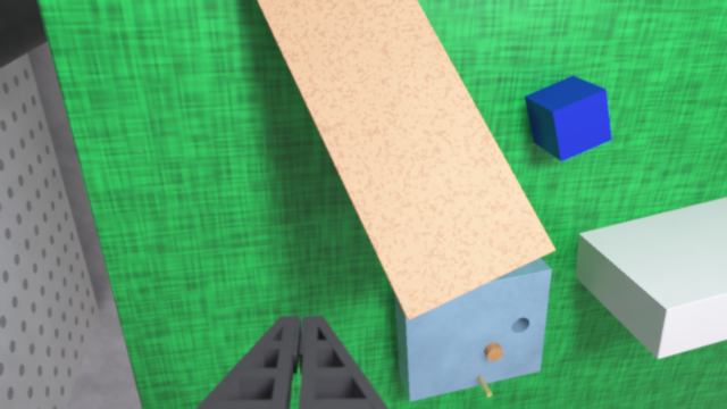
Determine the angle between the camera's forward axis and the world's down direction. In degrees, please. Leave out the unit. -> 30
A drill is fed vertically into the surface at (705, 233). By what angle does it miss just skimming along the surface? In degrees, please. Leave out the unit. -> 0
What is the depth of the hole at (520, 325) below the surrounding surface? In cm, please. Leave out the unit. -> 1.4
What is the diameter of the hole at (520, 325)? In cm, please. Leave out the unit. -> 1.9
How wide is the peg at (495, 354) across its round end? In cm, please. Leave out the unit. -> 1.7
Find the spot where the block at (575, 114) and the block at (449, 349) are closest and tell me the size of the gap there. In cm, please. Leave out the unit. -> 11.3
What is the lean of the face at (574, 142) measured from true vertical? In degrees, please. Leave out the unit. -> 90
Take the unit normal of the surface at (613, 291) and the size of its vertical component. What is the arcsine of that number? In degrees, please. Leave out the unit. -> 0
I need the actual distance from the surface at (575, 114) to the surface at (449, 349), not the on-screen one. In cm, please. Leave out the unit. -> 24.3
